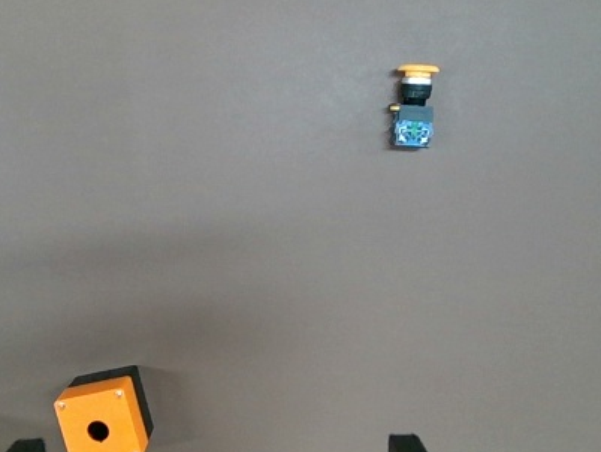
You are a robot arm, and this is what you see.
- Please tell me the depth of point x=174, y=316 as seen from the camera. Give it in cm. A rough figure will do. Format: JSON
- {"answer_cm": 60}
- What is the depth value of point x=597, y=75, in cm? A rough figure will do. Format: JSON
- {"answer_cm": 59}
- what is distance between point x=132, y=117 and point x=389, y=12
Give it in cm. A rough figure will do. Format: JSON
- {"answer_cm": 27}
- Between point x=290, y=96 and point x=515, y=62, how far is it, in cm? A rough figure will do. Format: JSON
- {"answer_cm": 22}
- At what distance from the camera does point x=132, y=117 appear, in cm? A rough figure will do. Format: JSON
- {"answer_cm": 57}
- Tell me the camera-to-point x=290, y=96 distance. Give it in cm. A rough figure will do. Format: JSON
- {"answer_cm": 58}
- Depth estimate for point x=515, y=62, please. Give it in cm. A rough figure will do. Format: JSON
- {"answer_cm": 58}
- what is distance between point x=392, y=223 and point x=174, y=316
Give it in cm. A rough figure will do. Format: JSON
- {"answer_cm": 25}
